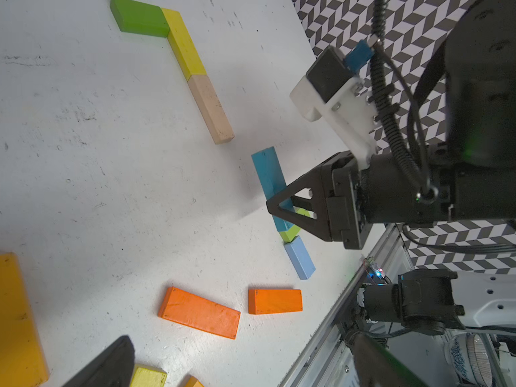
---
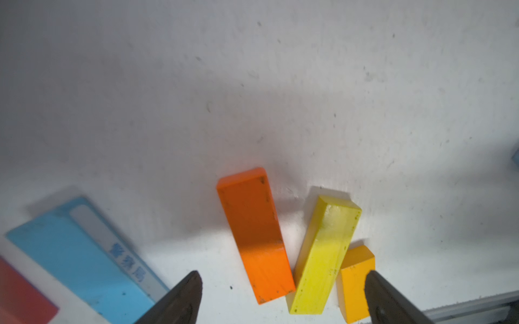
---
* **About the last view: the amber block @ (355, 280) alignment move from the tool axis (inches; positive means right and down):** [2.5, 1.9]
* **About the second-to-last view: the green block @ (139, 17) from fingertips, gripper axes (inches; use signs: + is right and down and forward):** [-4.5, -6.5, 11.1]
